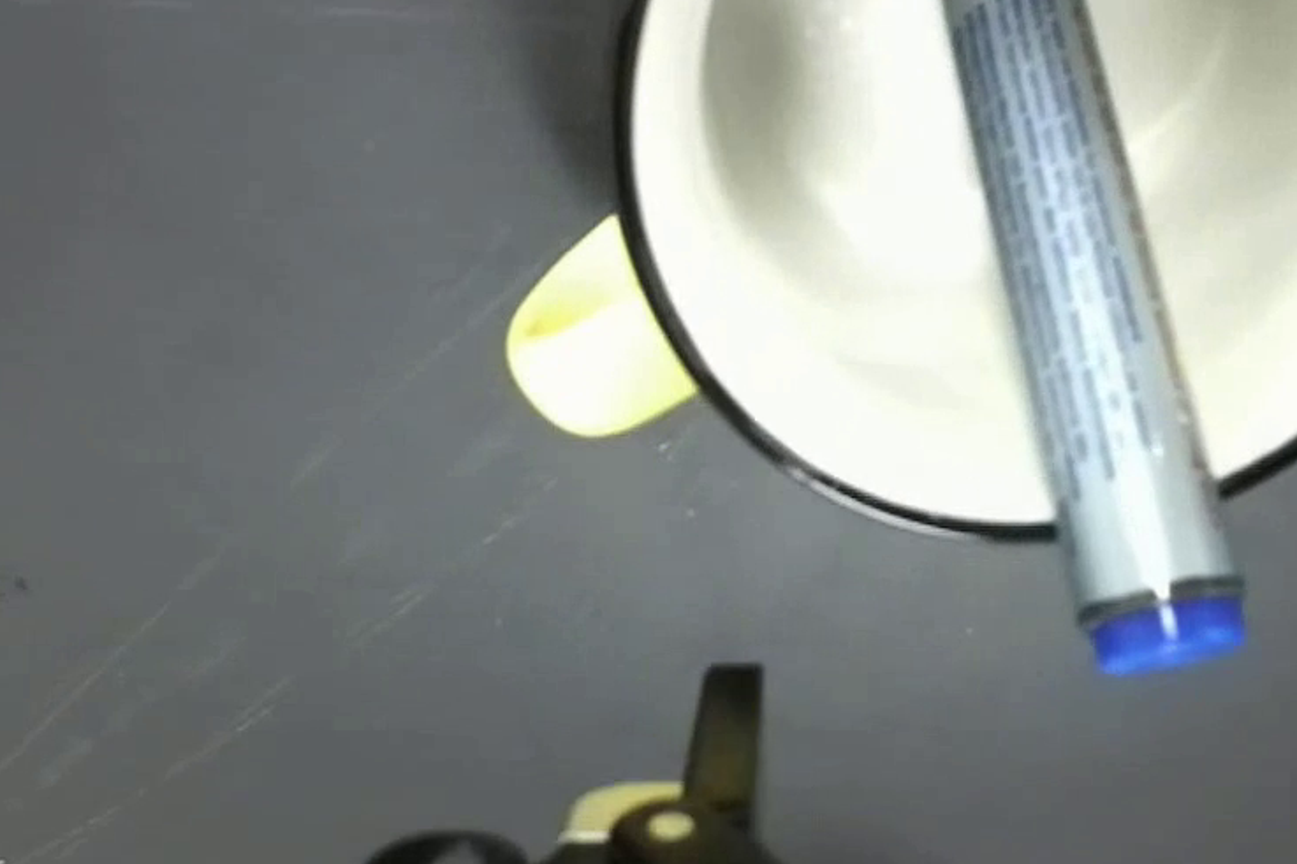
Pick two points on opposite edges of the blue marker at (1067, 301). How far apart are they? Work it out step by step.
Actual size: about 1.6 cm
Edge pixels: (1011, 315), (1156, 279)
Size in the image = sqrt((1156 - 1011)^2 + (315 - 279)^2) = 149 px
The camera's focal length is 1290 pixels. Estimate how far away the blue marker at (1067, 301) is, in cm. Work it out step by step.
Depth = focal length * actual size / size in the image = 1290 * 1.6 / 149 = 13.9 cm
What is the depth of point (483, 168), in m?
0.221
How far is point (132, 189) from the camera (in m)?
0.223
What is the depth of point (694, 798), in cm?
12.6
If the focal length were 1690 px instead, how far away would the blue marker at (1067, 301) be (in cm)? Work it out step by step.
Depth = focal length * actual size / size in the image = 1690 * 1.6 / 149 = 18.1 cm
